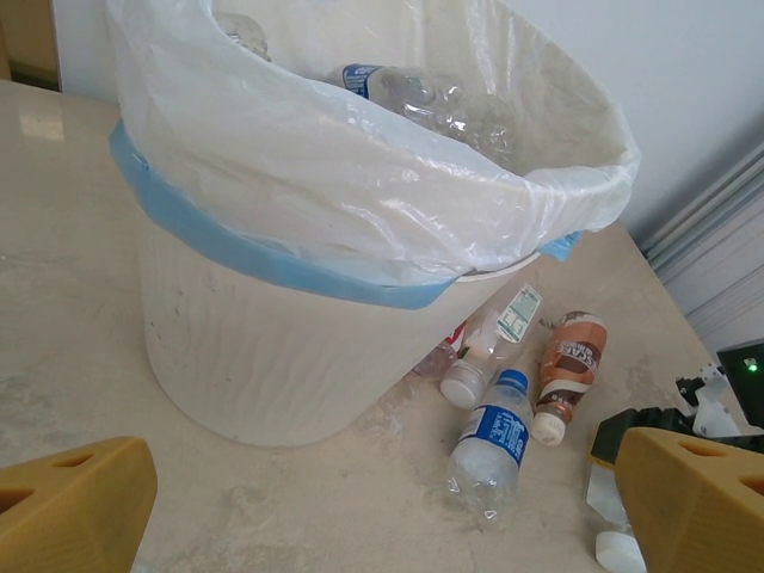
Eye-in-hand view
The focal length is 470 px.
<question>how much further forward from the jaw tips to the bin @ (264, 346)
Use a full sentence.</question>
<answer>In the pointing direction, the distance still to close between the jaws and the bin @ (264, 346) is 13.2 cm.</answer>
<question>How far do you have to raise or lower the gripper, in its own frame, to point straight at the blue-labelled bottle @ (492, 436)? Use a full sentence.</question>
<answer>The gripper's vertical error to the blue-labelled bottle @ (492, 436), expressed in its own frame, is 21.8 cm down.</answer>
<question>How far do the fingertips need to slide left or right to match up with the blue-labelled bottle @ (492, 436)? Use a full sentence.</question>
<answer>The lateral shift required before the jaws line up with the blue-labelled bottle @ (492, 436) is 9.6 cm right.</answer>
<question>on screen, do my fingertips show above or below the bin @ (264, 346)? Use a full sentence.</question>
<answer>The fingertips appear below the bin @ (264, 346) in the frame.</answer>
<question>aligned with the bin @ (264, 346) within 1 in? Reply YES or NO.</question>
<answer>NO</answer>
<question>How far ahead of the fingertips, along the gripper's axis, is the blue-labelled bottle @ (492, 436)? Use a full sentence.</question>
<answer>Along the tool axis, the blue-labelled bottle @ (492, 436) sits beyond the tool tip by 22.9 cm.</answer>
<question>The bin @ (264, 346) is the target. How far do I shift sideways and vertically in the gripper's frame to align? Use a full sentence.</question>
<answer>To center the bin @ (264, 346) on the tool axis, the gripper moves 6.0 cm left and 6.3 cm down.</answer>
